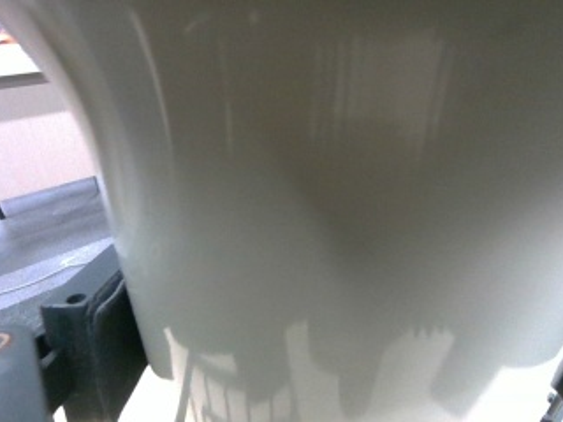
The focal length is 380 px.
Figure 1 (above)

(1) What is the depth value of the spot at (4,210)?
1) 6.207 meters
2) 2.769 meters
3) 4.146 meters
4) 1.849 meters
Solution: 4
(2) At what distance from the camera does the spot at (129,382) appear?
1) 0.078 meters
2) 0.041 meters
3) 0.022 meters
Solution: 1
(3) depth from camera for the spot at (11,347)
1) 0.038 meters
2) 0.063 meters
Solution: 2
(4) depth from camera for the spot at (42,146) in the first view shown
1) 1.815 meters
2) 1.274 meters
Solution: 2
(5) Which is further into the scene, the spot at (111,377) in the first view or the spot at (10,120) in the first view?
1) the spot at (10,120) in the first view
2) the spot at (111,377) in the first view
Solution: 1
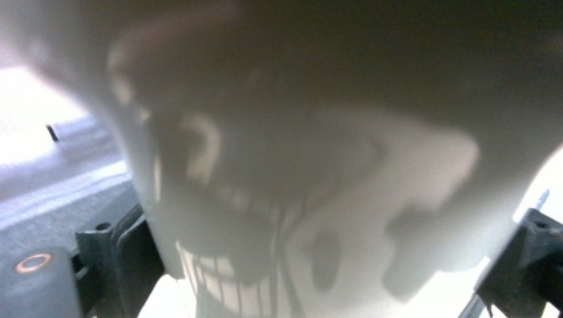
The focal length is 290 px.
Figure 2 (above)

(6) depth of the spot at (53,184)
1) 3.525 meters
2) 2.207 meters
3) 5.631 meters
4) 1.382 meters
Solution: 4
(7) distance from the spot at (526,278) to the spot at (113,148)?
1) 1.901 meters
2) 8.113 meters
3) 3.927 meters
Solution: 1
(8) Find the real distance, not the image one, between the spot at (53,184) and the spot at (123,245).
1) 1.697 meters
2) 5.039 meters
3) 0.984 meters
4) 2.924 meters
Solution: 1
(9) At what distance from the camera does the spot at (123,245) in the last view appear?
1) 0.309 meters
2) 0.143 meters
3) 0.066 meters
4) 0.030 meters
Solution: 3
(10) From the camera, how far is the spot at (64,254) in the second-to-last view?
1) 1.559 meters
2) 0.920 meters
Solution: 1
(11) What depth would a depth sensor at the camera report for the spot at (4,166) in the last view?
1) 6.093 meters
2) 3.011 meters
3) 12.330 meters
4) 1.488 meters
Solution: 4
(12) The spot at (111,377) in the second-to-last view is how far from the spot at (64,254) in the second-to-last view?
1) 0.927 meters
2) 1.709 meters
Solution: 2
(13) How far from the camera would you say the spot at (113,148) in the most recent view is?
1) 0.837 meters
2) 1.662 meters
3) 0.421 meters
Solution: 2
